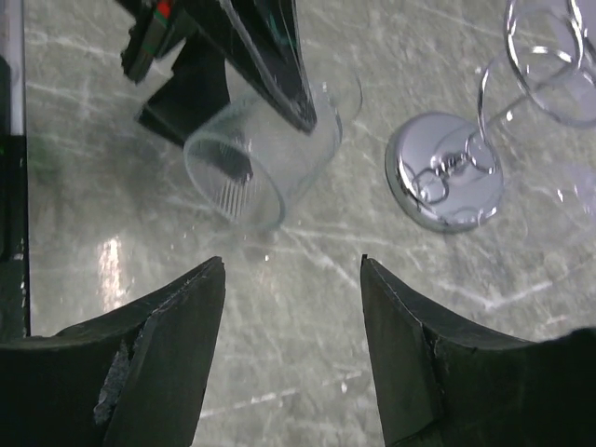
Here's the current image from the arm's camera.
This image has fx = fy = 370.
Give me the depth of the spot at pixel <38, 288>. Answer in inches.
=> Close to 12 inches.
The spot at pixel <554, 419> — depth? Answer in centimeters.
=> I'd estimate 4 centimeters.
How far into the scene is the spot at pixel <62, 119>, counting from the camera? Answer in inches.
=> Maybe 14 inches.
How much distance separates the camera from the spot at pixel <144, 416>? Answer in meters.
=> It's roughly 0.08 meters from the lens.
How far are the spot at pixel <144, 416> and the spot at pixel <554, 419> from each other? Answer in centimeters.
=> My estimate is 8 centimeters.
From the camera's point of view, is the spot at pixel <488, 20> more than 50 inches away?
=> no
